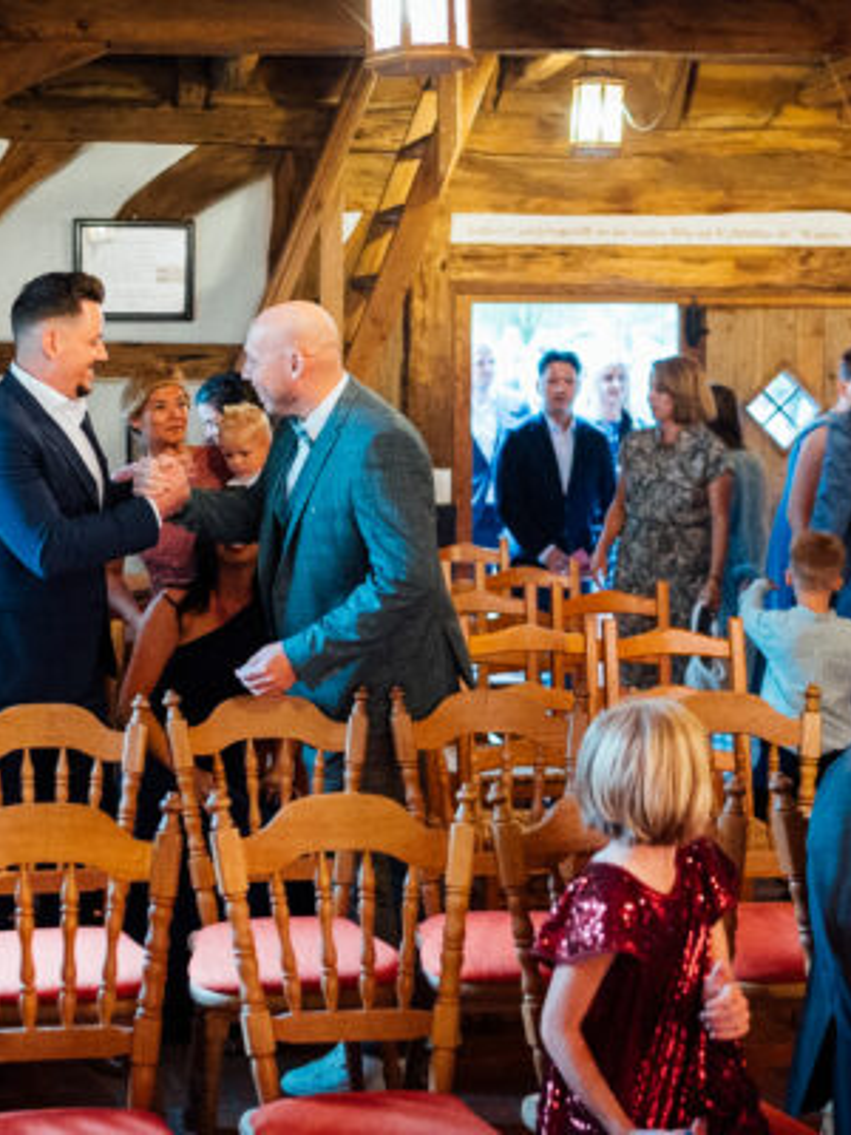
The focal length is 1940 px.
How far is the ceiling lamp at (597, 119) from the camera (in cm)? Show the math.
Edges: (597, 77), (597, 152)
Physical size ~ 32.4 cm
Size in pixels = 152 - 77 = 75 px
Depth = focal length * physical size / size in pixels = 1940 * 32.4 / 75 = 838.1 cm
